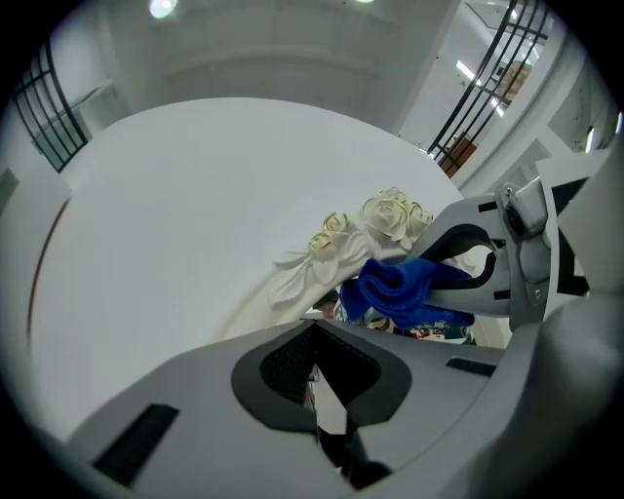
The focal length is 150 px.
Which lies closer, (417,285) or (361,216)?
(417,285)

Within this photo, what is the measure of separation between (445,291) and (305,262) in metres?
0.12

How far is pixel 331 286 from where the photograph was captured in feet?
0.42

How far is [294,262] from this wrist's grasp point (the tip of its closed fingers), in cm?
4.9

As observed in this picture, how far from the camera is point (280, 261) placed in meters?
0.12

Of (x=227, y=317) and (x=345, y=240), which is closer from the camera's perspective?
(x=227, y=317)

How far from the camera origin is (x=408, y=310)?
0.332 ft

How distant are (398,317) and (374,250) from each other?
0.225ft

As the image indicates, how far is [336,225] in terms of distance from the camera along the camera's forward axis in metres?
0.14

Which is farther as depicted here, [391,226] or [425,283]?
[391,226]

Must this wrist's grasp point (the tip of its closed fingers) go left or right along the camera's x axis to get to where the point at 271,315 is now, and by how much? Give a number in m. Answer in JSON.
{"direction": "left", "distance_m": 0.041}

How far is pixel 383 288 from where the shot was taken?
0.363ft

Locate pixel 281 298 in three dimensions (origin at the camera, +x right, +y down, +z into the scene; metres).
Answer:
(-0.025, 0.040, 0.110)

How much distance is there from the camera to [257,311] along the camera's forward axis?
0.11 meters

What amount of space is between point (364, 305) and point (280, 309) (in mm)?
83

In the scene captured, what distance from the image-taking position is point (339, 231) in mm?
132

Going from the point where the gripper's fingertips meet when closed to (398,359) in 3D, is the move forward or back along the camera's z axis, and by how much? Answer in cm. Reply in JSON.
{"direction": "back", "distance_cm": 6.3}

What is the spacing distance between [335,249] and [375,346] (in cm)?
8.6

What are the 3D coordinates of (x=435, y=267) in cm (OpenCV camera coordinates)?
(11.4, 1.9, 11.4)

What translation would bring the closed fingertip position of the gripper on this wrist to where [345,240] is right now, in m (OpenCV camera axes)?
(0.022, -0.060, 0.025)

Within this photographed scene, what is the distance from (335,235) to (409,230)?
9.7 cm

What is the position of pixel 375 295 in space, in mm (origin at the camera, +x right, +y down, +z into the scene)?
(53, 41, 117)

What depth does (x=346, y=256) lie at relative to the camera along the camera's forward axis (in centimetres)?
13.4

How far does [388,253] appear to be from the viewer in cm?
15.4

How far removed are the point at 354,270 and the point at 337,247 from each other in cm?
3.0
